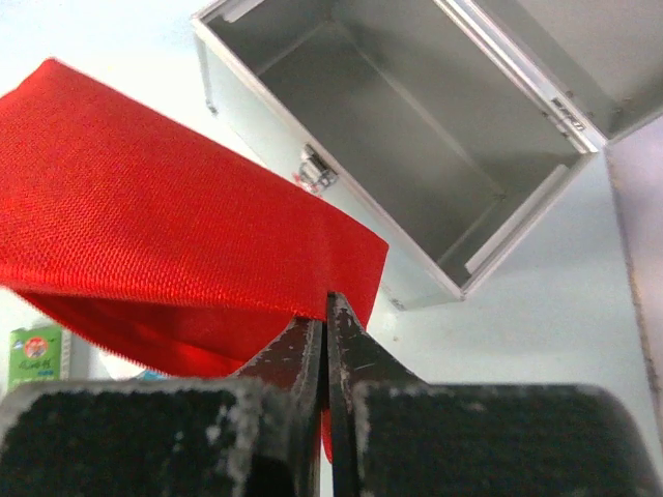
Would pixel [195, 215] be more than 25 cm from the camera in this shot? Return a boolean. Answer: False
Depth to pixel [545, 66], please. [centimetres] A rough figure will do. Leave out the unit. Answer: 32
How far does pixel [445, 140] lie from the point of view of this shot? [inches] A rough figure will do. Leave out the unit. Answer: 17
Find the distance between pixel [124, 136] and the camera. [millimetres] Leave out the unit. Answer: 154
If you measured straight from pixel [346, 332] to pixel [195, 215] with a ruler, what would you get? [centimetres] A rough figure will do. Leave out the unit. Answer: 6
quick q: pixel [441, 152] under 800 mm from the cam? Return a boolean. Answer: True
